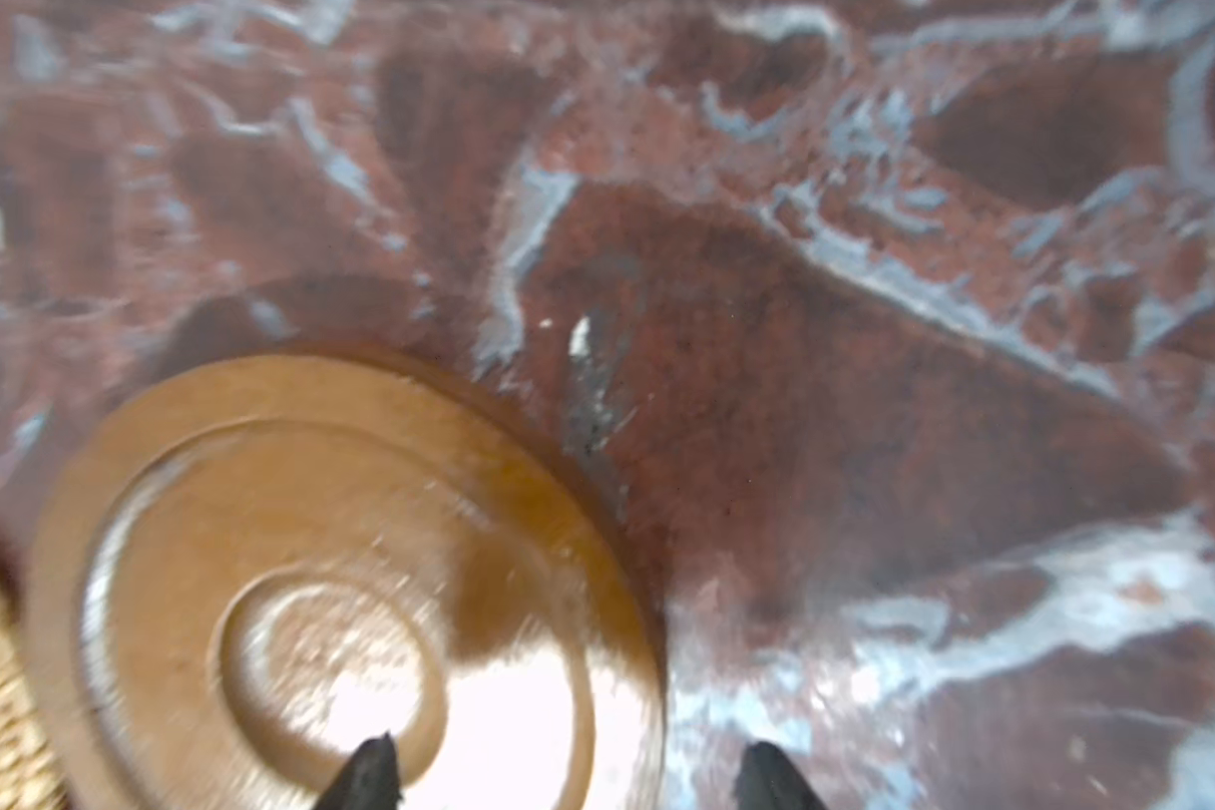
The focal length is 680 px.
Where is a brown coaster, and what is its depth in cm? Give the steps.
Pixel: (319, 565)
Opposite edges: (28, 608), (661, 720)
Apparent size = sqrt((661 - 28)^2 + (720 - 608)^2) = 643 px
Physical size: about 10.9 cm
Distance from the camera = focal length * physical size / apparent size = 680 * 10.9 / 643 = 11.5 cm
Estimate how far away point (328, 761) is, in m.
0.117
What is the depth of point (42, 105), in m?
0.109
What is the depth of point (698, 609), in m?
0.109
